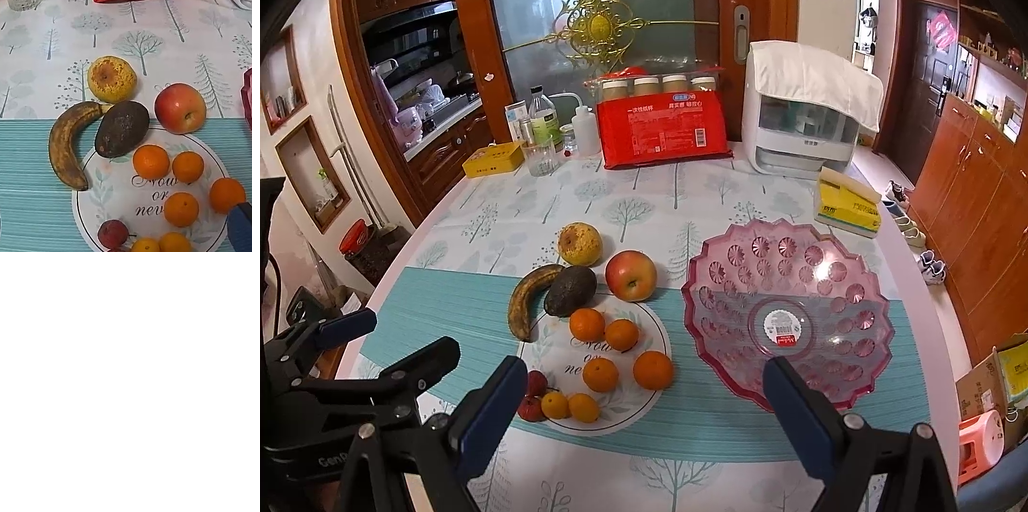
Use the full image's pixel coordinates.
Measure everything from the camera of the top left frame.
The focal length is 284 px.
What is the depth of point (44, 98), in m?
0.43
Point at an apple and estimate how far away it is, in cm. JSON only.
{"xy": [180, 108], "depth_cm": 35.6}
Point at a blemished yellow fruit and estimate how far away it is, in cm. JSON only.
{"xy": [112, 79], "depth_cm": 38.7}
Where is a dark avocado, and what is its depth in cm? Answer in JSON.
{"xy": [122, 129], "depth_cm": 34.4}
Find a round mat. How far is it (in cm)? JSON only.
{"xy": [112, 201], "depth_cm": 33.6}
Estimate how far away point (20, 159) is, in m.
0.37
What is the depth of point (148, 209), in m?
0.33
